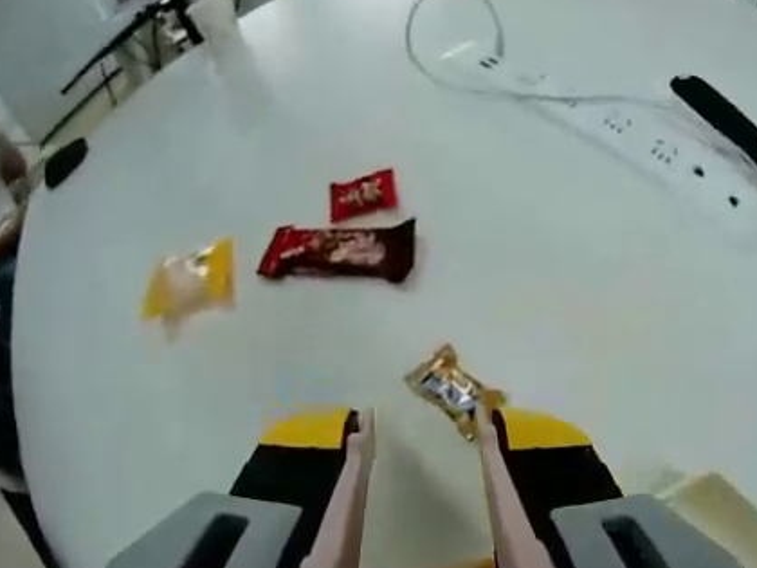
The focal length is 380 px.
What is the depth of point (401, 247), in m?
0.20
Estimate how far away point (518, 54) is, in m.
0.32
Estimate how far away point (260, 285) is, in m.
0.22
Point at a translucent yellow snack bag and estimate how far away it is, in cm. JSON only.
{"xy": [190, 280], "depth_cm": 21.0}
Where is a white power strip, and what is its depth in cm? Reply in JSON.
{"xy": [635, 141], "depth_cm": 23.9}
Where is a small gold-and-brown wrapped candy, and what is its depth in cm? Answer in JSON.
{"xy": [451, 388], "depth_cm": 16.9}
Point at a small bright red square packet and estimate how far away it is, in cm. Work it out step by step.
Location: (364, 197)
Opposite edges: (331, 204), (396, 187)
Apparent size = sqrt((396 - 331)^2 + (204 - 187)^2) = 67 px
Actual size ≈ 4.2 cm
Depth = focal length * actual size / apparent size = 380 * 4.2 / 67 = 23.8 cm
